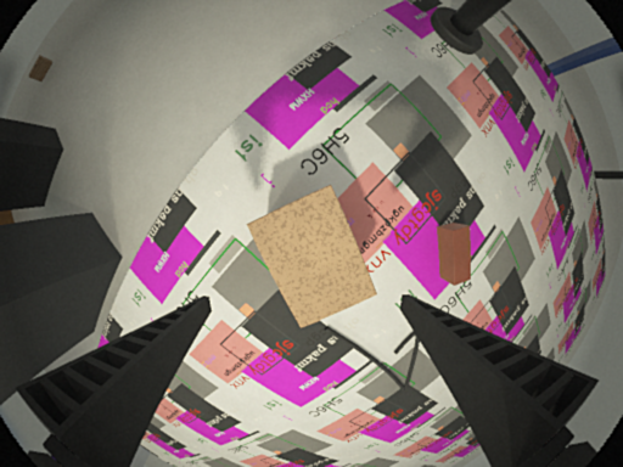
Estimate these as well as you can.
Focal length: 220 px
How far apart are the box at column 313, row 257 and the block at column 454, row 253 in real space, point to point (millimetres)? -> 161 mm.
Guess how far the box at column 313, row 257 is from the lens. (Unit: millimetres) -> 151 mm.
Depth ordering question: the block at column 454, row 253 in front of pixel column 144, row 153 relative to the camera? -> Yes.
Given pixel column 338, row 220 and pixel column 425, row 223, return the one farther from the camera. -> Pixel column 425, row 223.
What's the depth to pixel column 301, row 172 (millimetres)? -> 222 mm.
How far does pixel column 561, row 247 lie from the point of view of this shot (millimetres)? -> 251 mm.
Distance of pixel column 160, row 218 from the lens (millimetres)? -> 224 mm.
